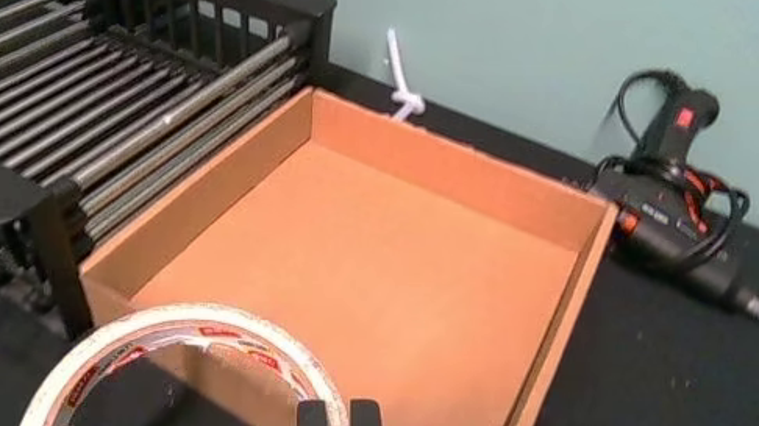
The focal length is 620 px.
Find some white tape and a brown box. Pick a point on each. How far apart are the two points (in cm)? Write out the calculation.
White tape: at (203, 325), depth ≈ 19.4 cm
Brown box: at (425, 262), depth ≈ 34.5 cm
Offset across the image ≈ 9.7 cm
Depth offset = 34.5 - 19.4 = 15.1 cm
Straight-line distance = sqrt(offset across the image^2 + depth offset^2) = sqrt(9.7^2 + 15.1^2) = 17.9 cm
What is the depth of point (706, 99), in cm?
35.4
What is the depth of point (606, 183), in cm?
34.2
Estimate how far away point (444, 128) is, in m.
0.45
